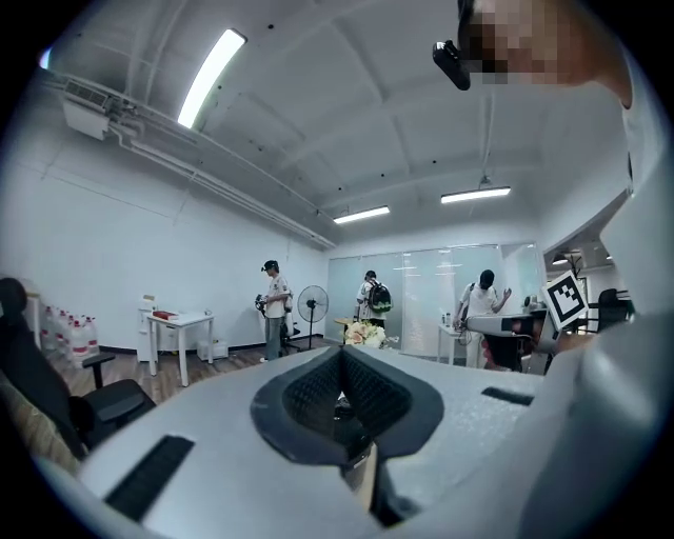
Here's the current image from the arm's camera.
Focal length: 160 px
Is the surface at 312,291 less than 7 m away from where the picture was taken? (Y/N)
Y.
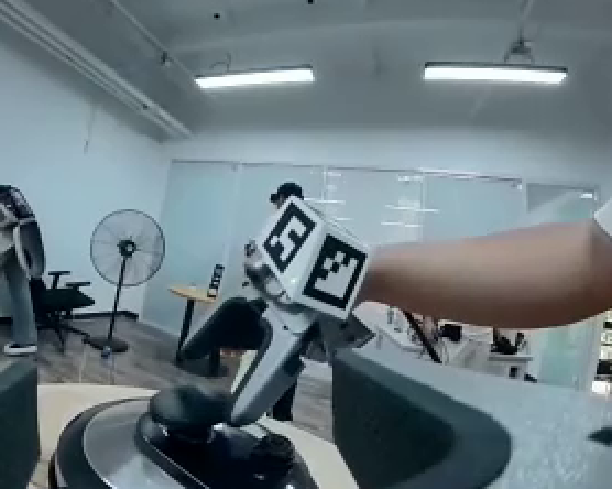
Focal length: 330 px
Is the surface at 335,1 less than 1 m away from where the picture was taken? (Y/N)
N.
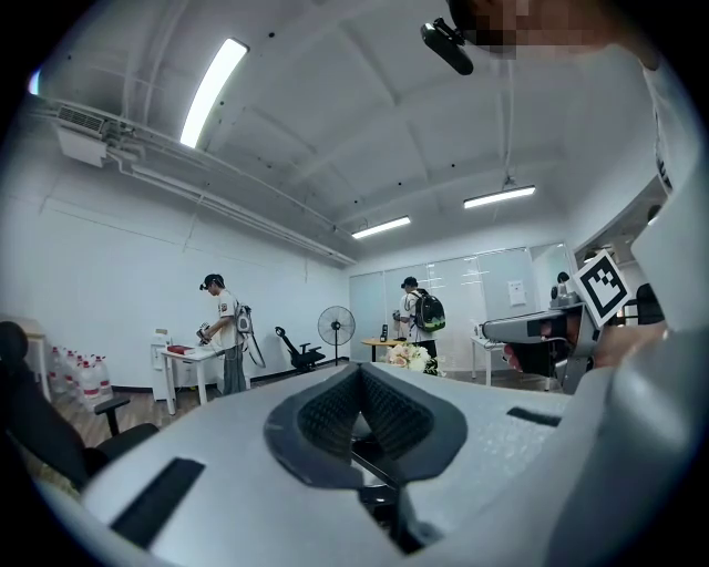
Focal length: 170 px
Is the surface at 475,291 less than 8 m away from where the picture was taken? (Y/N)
Y.
